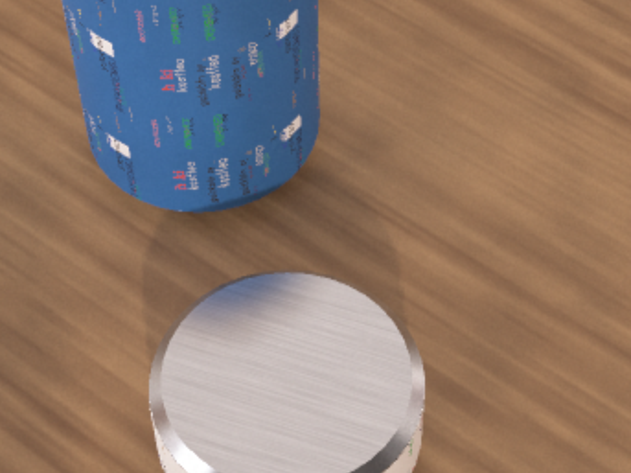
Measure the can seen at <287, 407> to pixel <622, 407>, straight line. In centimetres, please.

That's roughly 11.4cm.

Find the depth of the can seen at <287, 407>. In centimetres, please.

It's 51.9cm away.

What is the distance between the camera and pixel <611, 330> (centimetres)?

Roughly 57.6cm.

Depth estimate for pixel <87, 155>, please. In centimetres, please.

The depth is 62.3cm.

